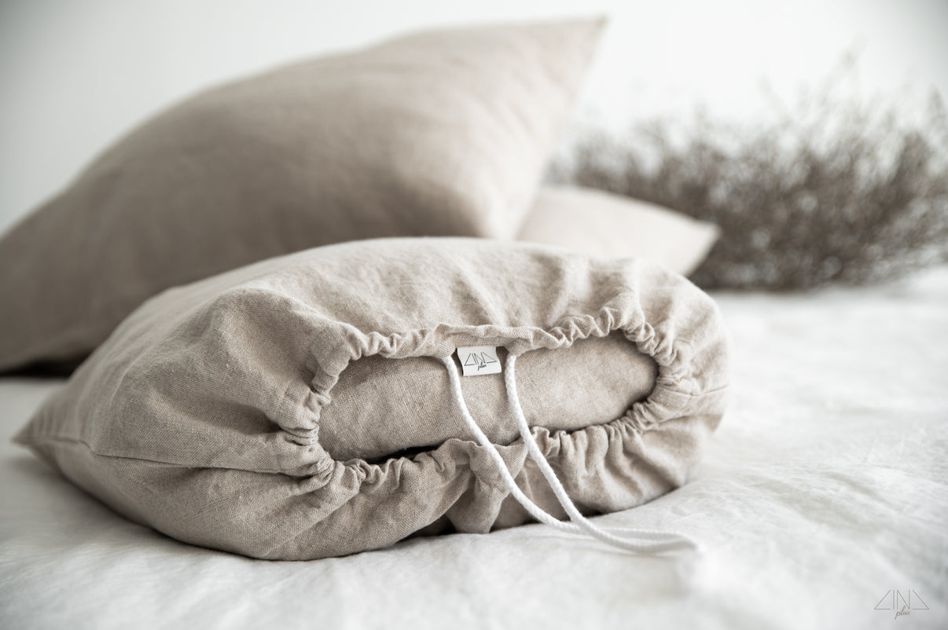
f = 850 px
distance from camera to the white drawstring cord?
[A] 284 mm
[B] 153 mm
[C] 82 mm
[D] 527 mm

[D]

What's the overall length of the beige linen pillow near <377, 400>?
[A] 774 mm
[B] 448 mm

[B]

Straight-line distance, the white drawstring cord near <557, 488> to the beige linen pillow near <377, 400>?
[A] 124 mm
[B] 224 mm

[A]

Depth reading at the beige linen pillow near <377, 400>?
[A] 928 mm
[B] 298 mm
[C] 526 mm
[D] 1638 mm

[C]

